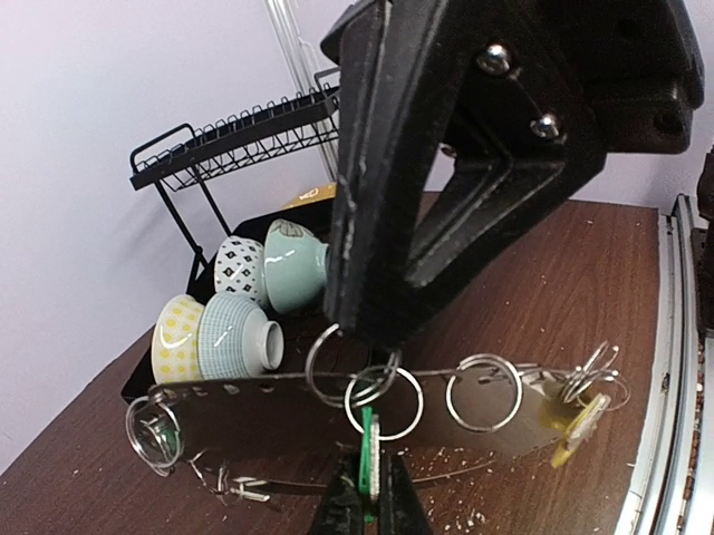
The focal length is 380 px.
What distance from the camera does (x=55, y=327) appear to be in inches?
17.98

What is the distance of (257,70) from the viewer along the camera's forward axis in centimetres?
67.6

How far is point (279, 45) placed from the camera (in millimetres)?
701

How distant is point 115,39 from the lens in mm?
445

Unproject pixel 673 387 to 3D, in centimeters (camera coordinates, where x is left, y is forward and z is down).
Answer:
(-27.0, 24.6, 9.6)

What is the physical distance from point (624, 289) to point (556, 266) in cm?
9.1

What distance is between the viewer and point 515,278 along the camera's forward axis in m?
0.428

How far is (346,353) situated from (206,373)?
0.147 meters

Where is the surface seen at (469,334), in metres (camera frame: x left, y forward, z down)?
(-0.106, 0.379, 0.059)

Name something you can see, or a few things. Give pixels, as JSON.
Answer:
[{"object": "keyring", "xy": [484, 394]}, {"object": "small split ring", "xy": [385, 404]}, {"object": "green-headed key", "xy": [366, 444]}, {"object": "yellow-headed key", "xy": [578, 421]}]

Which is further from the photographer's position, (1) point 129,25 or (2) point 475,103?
(1) point 129,25

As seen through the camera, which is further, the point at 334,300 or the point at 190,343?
the point at 190,343

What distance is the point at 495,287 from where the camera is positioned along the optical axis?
1.397 feet

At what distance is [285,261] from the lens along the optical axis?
414 mm

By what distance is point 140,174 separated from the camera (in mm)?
380

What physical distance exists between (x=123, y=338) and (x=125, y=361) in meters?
0.048

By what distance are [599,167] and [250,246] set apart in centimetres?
42.5

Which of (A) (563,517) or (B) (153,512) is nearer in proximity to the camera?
(A) (563,517)
